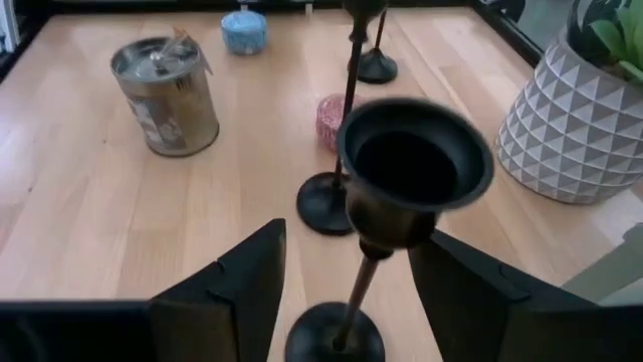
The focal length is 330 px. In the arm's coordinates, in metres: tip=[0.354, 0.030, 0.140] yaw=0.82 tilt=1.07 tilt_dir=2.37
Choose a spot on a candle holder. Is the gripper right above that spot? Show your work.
Candle holder: at (414, 151)
Spot straight below the gripper: (351, 234)
Gap right in the picture ≈ 0.011 m
Gap up in the picture ≈ -0.001 m
Picture right, in the arm's axes = (cos(yaw), sin(yaw)) = (cos(0.82), sin(0.82)) = (0.682, 0.731)
Picture up, in the arm's axes = (-sin(yaw), cos(yaw)) = (-0.731, 0.682)
Move = gap right × picture right + gap up × picture up = 0.011 × (0.682, 0.731) + (-0.001) × (-0.731, 0.682) = (0.008, 0.007) m
New position = tip + move = (0.354, 0.030) + (0.008, 0.007) = (0.362, 0.037) m
Distance to move = √(0.008² + 0.007²) = 0.011 m
Lined up (within 0.02 m)? 0.011 < 0.02, so yes
